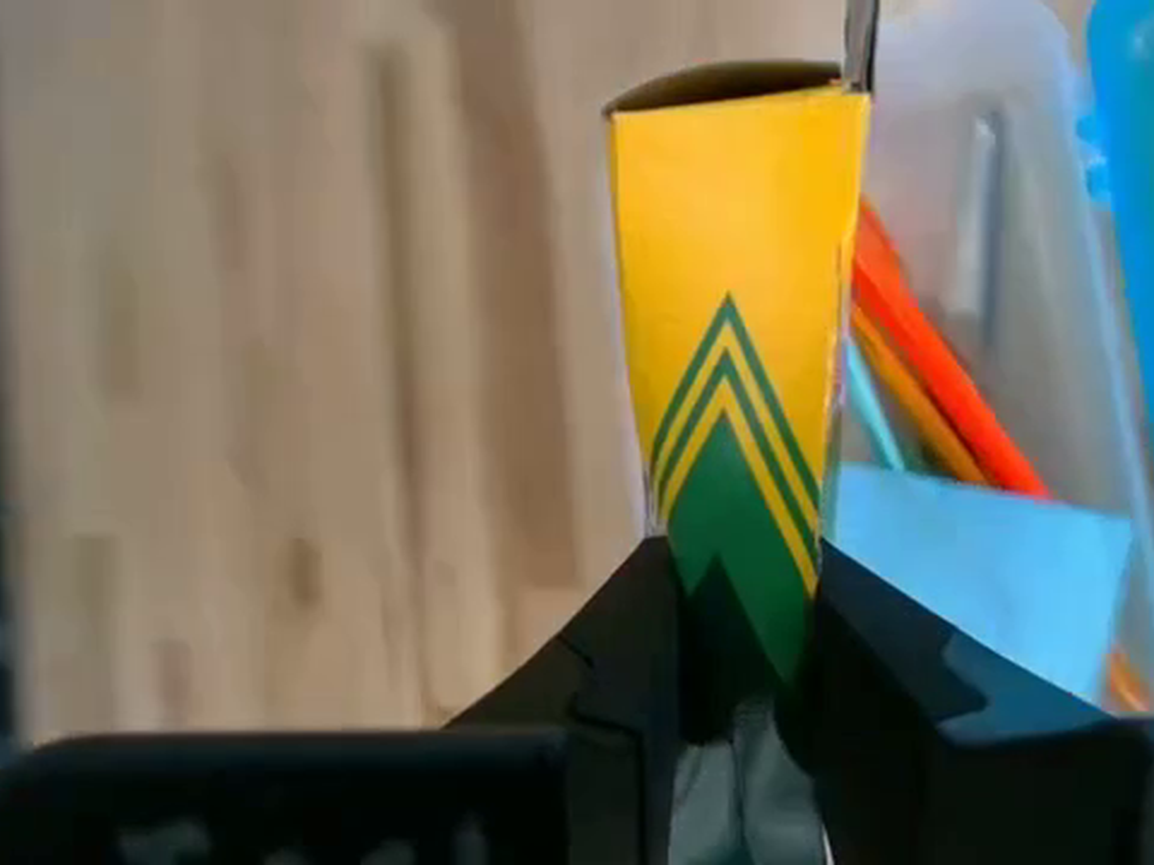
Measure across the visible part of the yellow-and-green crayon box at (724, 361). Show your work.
Physical span ≈ 2.1 cm
Endpoints: (628, 351), (836, 373)
Span in pixels = √((836 − 628)² + (373 − 351)²) = 209 px
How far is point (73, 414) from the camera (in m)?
0.423
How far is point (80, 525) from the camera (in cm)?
42.2
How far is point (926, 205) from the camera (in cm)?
22.7
